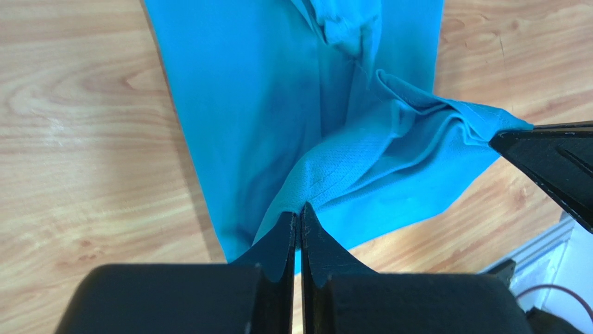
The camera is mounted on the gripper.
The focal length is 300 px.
Please compute the straight-line distance between the spot at pixel column 472, row 233 and the spot at pixel column 186, row 73. Use m. Return JSON.

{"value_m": 0.428}

How far back from the lens is the spot at pixel column 573, row 97? Use m. Return JSON.

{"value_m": 0.421}

i need the depth for the spot at pixel column 533, row 242
Use m. Return JSON.

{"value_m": 0.547}

camera to the spot at pixel column 29, row 195 longer than camera to the spot at pixel column 472, row 233? Return JSON.

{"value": false}

